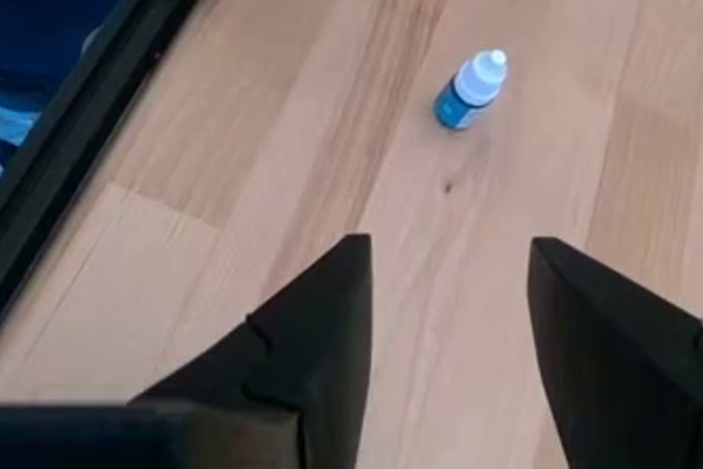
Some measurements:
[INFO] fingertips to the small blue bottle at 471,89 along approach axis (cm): 17
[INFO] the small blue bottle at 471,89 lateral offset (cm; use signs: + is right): 2
